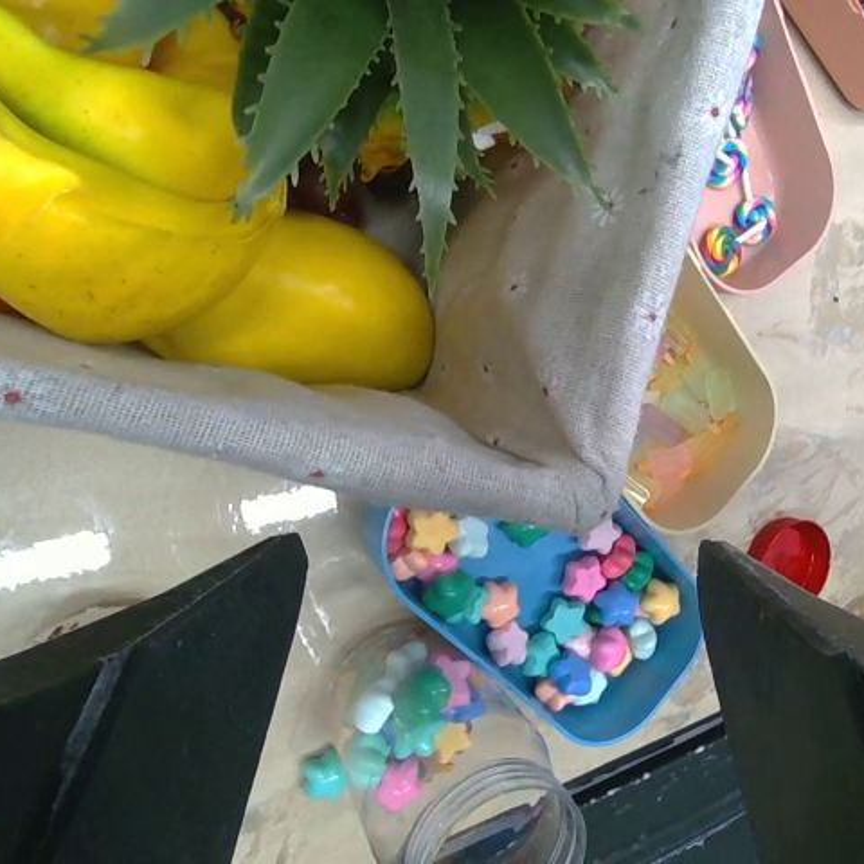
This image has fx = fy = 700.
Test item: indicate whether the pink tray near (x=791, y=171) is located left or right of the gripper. right
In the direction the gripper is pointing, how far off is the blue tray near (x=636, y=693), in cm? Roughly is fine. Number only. 7
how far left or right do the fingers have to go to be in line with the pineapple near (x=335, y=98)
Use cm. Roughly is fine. 2 to the left
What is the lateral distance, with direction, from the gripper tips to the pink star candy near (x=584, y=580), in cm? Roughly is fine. 3 to the right
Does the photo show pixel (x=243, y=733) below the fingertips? yes
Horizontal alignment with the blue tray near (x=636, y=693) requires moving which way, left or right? right
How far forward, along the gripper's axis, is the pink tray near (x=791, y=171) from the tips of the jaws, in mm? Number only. 273
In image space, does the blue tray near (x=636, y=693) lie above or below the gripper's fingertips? below
